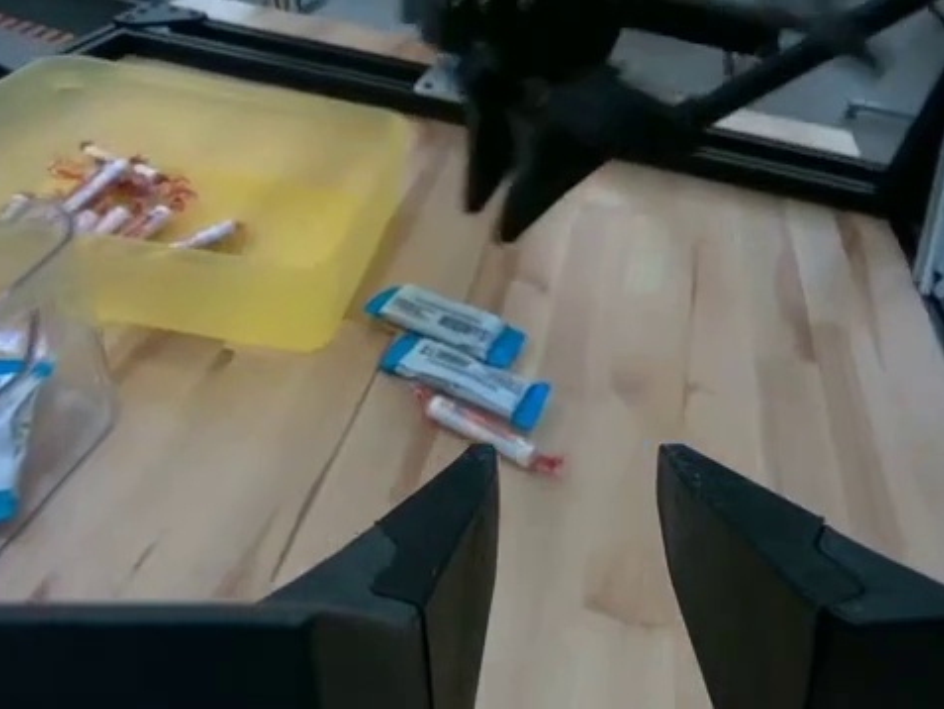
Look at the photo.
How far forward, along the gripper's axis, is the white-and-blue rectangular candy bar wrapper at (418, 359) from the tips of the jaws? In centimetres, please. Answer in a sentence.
The gripper's remaining advance to be level with the white-and-blue rectangular candy bar wrapper at (418, 359) is 24cm.

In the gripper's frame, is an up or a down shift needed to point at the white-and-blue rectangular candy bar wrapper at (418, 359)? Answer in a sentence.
To aim directly at the white-and-blue rectangular candy bar wrapper at (418, 359), the end effector must shift, in its own frame, down.

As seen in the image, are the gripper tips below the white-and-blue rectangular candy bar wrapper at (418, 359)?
Yes.

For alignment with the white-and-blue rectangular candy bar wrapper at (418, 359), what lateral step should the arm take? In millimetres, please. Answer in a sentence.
Taken left-right from the claw, the white-and-blue rectangular candy bar wrapper at (418, 359) is located 69mm to the left.

